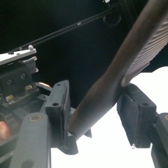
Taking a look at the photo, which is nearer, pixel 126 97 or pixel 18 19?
pixel 126 97

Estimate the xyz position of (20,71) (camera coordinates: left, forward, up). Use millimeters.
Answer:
(78, 186, 15)

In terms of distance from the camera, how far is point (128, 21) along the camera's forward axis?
1.416m

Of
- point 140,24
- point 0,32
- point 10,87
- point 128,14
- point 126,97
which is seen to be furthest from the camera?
point 128,14

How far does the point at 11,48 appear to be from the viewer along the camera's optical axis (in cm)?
104.7

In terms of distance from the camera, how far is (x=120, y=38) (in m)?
1.478

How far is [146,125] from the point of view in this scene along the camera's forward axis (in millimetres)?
73

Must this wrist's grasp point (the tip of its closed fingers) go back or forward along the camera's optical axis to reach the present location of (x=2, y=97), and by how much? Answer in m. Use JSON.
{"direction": "forward", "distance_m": 0.073}

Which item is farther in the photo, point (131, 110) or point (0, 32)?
point (0, 32)

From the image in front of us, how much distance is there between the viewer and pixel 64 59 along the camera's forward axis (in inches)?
48.15

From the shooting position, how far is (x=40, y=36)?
3.696 ft

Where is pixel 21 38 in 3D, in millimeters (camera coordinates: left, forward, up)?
(447, 1070, 322)

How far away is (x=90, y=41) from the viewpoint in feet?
4.331

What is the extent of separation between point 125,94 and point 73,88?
46.93 inches

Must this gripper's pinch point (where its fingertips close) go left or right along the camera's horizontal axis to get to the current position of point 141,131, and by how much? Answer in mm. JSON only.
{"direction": "right", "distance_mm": 22}

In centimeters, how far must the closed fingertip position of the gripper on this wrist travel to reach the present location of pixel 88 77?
121.8

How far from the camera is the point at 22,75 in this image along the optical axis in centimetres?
18.9

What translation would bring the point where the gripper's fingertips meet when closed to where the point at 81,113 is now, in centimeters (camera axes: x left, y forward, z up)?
(0.8, 0.3, -1.6)

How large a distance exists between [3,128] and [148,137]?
0.143 m

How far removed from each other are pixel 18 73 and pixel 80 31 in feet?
3.853

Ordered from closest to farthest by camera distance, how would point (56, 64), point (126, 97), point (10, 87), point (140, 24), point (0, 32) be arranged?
1. point (140, 24)
2. point (126, 97)
3. point (10, 87)
4. point (0, 32)
5. point (56, 64)

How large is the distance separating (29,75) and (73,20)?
115.5 centimetres

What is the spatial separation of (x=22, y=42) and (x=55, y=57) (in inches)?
10.14

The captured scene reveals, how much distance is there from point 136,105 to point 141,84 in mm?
465

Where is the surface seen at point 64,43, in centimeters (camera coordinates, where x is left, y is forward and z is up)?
(15.5, 121.6, 32.3)

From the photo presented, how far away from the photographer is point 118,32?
4.773ft

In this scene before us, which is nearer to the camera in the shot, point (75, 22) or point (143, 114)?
point (143, 114)
